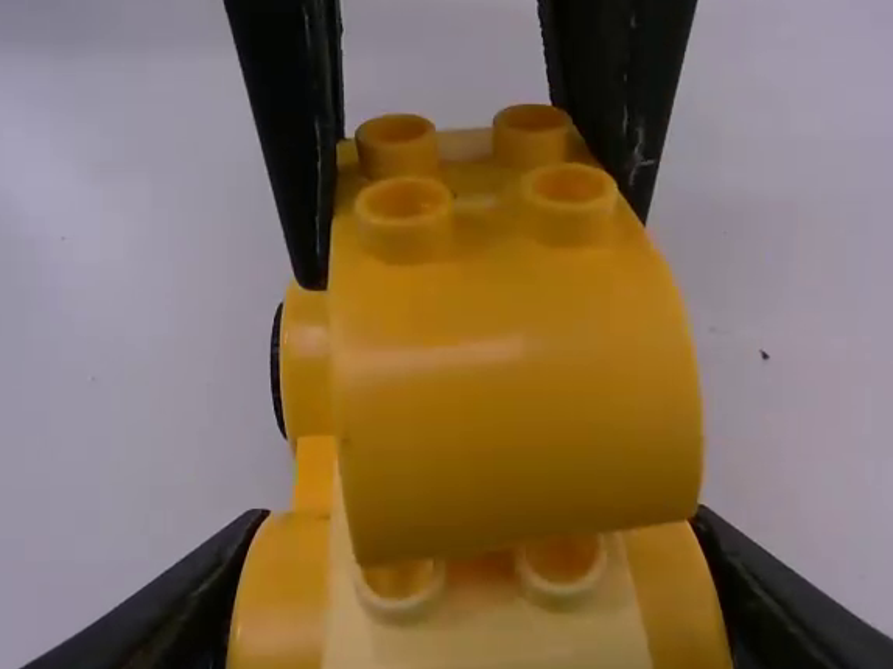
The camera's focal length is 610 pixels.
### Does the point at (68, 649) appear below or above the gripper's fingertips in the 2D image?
below

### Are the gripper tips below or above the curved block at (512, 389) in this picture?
below

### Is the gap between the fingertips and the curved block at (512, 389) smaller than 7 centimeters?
yes

